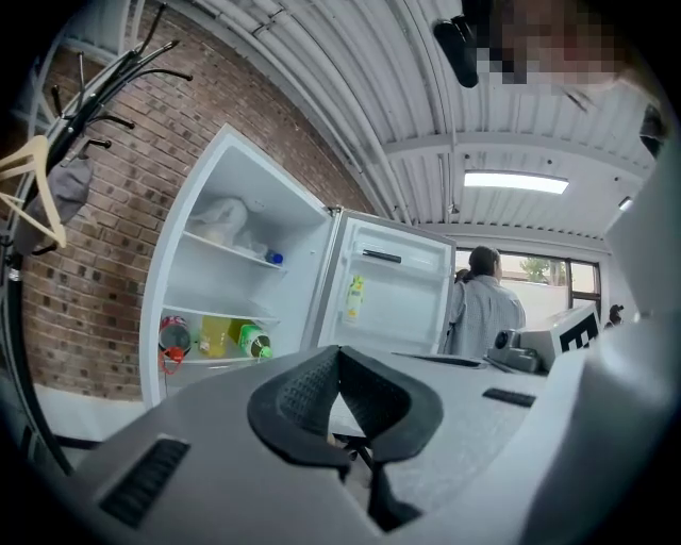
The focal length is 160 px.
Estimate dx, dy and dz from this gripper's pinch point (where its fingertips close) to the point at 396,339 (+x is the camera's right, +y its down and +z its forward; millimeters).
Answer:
(174, 169, 376)

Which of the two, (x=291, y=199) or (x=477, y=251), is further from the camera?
(x=477, y=251)

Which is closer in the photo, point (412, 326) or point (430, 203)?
point (412, 326)

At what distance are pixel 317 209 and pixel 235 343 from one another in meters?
0.629

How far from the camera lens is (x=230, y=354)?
0.474 metres

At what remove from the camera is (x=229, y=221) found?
50.6 cm

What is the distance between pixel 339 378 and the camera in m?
0.099

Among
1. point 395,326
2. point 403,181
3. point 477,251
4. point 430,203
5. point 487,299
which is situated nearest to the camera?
point 395,326

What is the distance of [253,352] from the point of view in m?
0.513

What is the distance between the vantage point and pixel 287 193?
0.467 meters

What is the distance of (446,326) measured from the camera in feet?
1.641

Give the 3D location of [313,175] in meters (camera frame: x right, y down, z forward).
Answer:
(-0.230, -0.810, 1.227)

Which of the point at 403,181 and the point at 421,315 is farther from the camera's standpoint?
the point at 403,181

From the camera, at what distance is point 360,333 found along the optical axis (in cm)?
48.3

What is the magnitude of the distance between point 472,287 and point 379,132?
1.736m

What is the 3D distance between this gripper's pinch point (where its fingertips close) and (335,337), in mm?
405

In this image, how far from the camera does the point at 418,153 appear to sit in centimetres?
135.8

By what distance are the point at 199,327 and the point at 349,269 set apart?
59.0 cm

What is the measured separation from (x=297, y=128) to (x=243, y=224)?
41.42 inches

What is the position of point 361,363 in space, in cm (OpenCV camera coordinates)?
(1.1, 5.1, 8.1)

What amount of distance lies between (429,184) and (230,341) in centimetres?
263.5

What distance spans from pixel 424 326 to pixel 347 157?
1.708 m

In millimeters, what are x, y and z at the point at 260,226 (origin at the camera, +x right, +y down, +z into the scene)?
(-405, -226, 745)

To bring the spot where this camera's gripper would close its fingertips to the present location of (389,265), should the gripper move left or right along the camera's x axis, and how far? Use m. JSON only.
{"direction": "right", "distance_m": 0.154}

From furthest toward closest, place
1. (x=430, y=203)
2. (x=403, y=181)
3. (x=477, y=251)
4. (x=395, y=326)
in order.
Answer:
1. (x=430, y=203)
2. (x=403, y=181)
3. (x=477, y=251)
4. (x=395, y=326)

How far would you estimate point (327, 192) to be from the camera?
55.25 inches

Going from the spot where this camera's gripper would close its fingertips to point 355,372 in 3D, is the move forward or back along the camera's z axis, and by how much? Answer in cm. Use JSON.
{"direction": "back", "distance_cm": 2.5}
